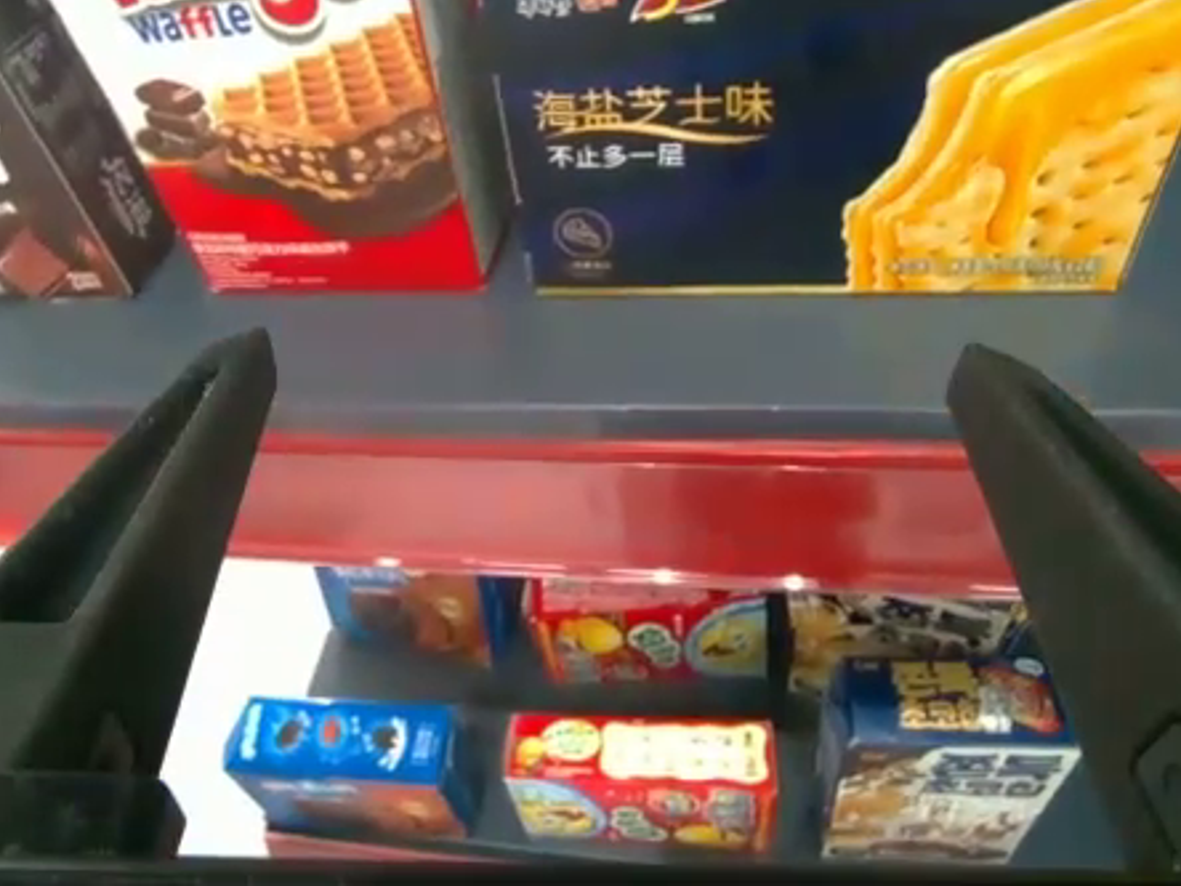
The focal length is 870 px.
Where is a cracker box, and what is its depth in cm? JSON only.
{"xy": [615, 778], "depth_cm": 47.0}
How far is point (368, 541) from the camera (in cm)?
24.6
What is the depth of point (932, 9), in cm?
18.2
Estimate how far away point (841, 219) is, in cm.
22.2
